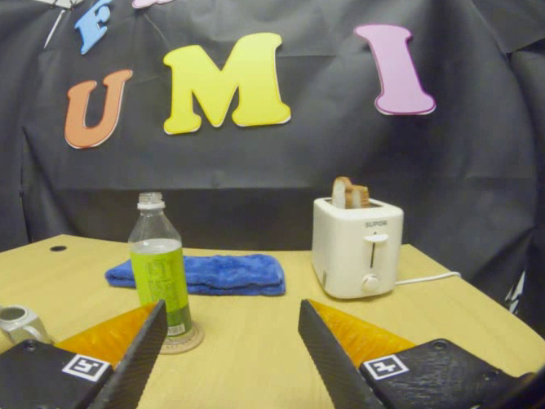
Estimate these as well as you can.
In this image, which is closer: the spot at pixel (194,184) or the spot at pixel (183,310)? The spot at pixel (183,310)
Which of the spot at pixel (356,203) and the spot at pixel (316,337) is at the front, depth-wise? The spot at pixel (316,337)
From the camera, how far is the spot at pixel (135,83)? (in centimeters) Approximately 67.9 cm
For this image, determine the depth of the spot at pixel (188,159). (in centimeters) Approximately 66.3 cm
